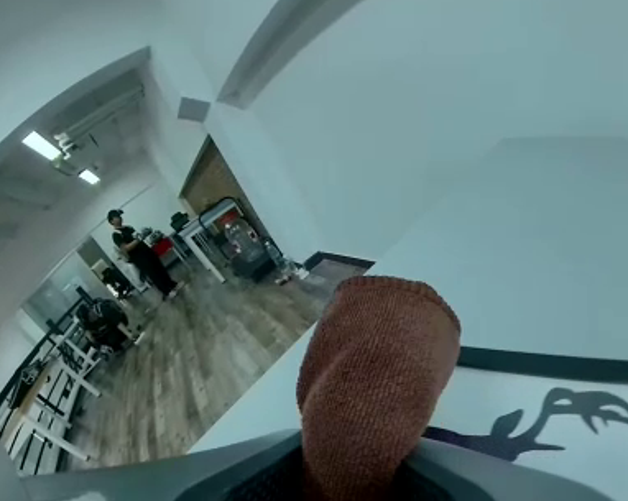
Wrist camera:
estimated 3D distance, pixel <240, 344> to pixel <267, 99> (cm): 153.5
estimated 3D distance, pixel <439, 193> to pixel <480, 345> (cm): 88.2
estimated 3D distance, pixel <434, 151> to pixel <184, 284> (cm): 385.2
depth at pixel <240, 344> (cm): 161.2
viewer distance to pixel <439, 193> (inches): 35.0
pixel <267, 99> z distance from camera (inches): 55.1
